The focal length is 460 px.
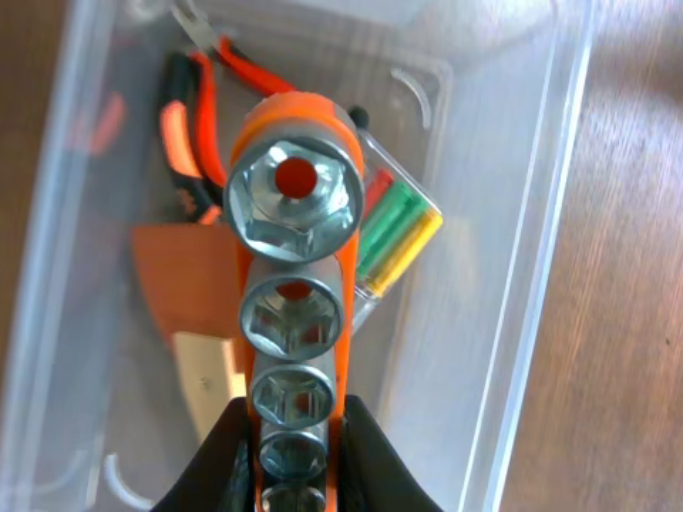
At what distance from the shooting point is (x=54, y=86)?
0.230 m

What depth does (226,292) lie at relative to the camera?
0.700 feet

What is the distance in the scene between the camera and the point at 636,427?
32.4 cm

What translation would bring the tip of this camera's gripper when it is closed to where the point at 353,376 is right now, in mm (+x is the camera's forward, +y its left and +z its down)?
(182, -16, 38)

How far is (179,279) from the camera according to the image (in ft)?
0.734

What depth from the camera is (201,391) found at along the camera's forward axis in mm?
225

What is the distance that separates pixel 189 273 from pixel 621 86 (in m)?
0.288

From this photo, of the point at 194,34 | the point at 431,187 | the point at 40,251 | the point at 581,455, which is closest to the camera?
the point at 40,251

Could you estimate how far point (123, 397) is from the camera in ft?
0.806

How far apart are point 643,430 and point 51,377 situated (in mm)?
373

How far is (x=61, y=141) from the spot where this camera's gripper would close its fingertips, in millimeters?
119

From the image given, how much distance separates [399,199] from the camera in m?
0.243

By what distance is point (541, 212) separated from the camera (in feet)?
0.630

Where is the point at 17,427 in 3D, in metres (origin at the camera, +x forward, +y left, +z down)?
(0.145, 0.109, 0.058)

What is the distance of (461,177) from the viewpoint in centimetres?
28.4

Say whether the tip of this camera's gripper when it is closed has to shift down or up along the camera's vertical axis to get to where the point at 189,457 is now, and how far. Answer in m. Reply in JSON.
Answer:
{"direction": "down", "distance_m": 0.081}

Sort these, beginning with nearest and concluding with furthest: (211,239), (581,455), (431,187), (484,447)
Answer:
(484,447) < (211,239) < (431,187) < (581,455)

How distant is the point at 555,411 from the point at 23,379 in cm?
30.0

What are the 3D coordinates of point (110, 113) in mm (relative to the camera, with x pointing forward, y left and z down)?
(236, 124, -77)

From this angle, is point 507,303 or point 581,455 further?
point 581,455

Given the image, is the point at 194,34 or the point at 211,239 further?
the point at 194,34

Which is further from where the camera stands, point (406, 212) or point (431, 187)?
point (431, 187)

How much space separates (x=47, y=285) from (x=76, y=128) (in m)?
0.053

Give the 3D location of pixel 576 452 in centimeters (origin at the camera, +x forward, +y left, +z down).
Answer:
(31.5, -15.4, 12.9)

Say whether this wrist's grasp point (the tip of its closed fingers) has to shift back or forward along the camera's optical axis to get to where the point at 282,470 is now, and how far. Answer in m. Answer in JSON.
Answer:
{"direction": "back", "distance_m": 0.019}

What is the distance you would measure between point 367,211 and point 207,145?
0.295ft

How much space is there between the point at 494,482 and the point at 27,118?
0.926ft
